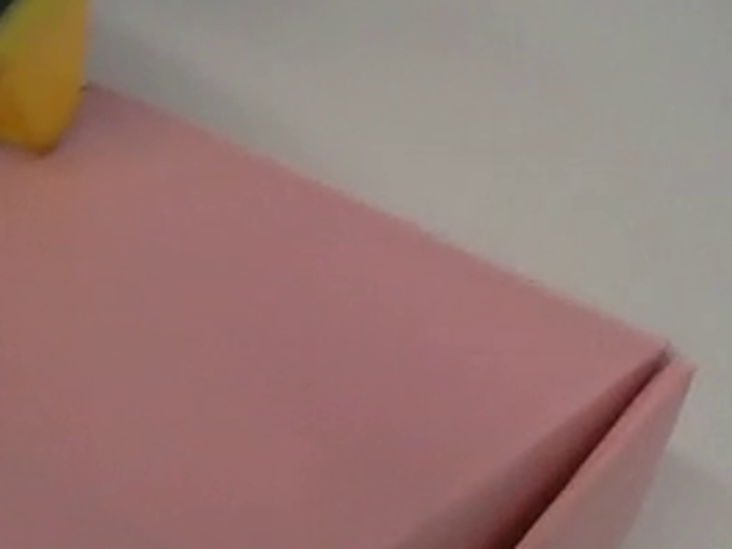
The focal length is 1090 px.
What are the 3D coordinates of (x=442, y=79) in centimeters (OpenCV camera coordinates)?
(2.4, -6.1, 34.2)

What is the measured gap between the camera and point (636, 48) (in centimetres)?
38.2

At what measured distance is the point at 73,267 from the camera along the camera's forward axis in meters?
0.165

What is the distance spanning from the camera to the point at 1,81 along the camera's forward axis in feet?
0.609

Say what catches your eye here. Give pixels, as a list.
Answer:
- box (115, 384)

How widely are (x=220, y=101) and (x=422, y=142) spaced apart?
59 millimetres

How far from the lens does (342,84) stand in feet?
1.078

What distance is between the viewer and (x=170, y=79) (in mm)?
314

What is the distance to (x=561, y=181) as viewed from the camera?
0.315 meters

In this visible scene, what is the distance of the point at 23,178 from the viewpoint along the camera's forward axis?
189mm

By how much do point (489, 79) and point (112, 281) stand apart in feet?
0.689

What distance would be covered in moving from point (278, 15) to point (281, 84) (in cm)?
3.9

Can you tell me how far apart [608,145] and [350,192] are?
0.295 feet

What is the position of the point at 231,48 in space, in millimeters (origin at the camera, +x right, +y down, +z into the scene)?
(-41, -68, 332)

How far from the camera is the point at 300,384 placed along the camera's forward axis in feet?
0.485
